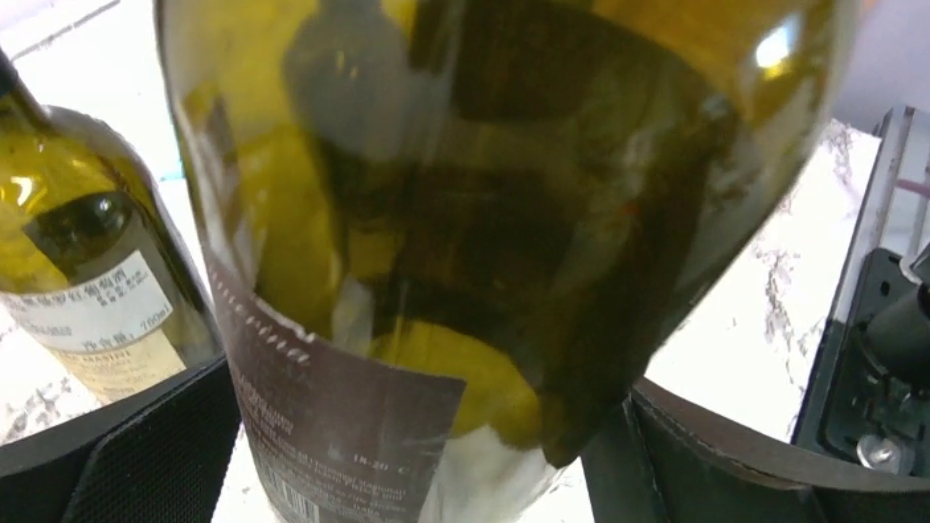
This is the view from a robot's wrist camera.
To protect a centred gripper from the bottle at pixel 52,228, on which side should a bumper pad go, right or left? left
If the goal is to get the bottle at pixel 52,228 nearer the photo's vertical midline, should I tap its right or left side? left
